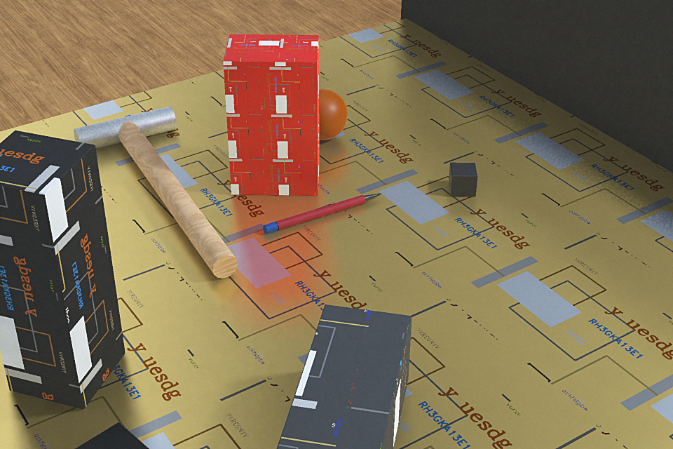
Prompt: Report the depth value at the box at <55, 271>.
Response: 0.766 meters

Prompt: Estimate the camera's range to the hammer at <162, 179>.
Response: 1.078 meters

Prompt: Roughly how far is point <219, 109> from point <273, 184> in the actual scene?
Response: 0.200 meters

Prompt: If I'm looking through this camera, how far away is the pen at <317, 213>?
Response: 1.060 meters

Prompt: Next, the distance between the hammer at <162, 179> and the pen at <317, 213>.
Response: 0.162 meters

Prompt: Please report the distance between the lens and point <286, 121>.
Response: 1.049 meters

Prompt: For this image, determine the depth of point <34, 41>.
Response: 3.431 meters

